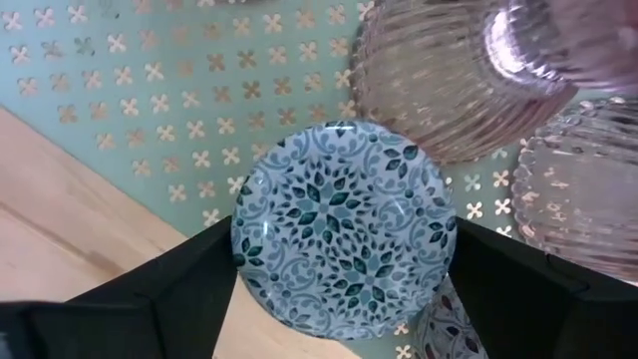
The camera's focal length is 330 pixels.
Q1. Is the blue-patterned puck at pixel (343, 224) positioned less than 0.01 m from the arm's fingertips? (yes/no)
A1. No.

